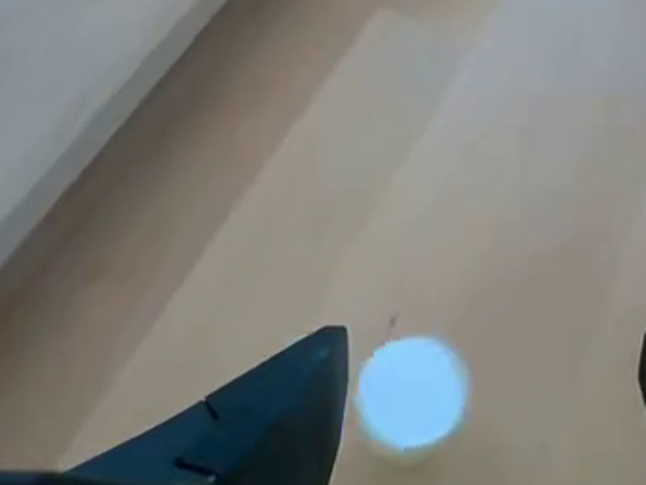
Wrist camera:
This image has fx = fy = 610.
Need depth of the small white medicine bottle at (x=410, y=391) from the camera. Report lengths in centimetres. Digits only. Answer: 15
Camera-to-spot at pixel (x=218, y=40) range (centimetres)? Digits only. Answer: 28
Estimate the distance between the camera and the spot at pixel (x=543, y=277). Report lengths in centimetres. Digits only. Answer: 22
Depth to the spot at pixel (x=23, y=391), please. Report lengths in centimetres. Digits only. Answer: 22
What is the Euclidean distance between the small white medicine bottle at (x=410, y=391) and the spot at pixel (x=23, y=391) (centimetres)? Digits only. Answer: 14
Which is nearer to us in this shot, the spot at pixel (x=594, y=344) or the spot at pixel (x=209, y=405)? Answer: spot at pixel (x=209, y=405)
